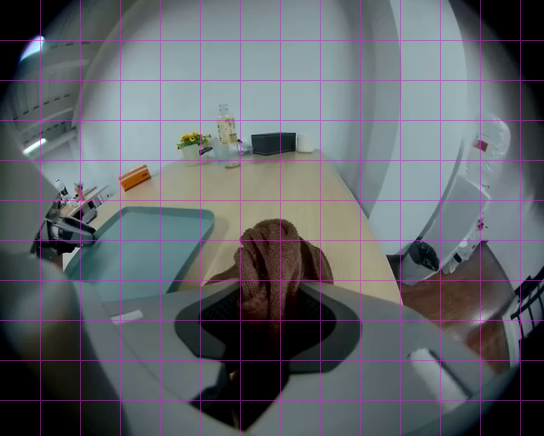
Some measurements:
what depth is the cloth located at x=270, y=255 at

approximately 8.9 centimetres

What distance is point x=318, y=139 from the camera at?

approximately 69.0 centimetres

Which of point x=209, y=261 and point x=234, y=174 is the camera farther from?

point x=234, y=174

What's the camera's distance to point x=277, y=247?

approximately 9.0 centimetres

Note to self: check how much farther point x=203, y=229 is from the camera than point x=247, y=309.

approximately 10.5 centimetres

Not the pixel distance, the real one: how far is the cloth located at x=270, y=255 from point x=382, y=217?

approximately 85.2 centimetres

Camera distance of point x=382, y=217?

approximately 62.3 centimetres

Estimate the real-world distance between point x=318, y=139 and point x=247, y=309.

approximately 86.6 centimetres

